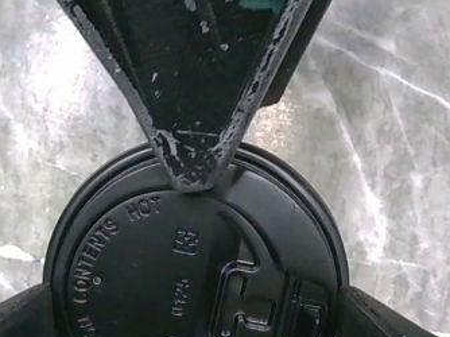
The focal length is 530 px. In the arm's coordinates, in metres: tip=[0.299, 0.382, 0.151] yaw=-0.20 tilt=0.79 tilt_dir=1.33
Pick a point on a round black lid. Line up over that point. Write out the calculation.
Round black lid: at (196, 302)
Where the gripper would land: (194, 298)
Gap right in the picture ≈ 0.000 m
Gap up in the picture ≈ 0.000 m
Picture right, in the arm's axes = (cos(yaw), sin(yaw)) = (cos(-0.20), sin(-0.20)) = (0.980, -0.199)
Picture up, in the arm's axes = (-sin(yaw), cos(yaw)) = (0.199, 0.980)
Move = gap right × picture right + gap up × picture up = 0.000 × (0.980, -0.199) + 0.000 × (0.199, 0.980) = (0.000, 0.000) m
Goal = tip + move = (0.299, 0.382) + (0.000, 0.000) = (0.299, 0.382) m
Distance to move = √(0.000² + 0.000²) = 0.000 m
Lined up to begin with (within 0.02 m)? 0.000 < 0.02, so yes
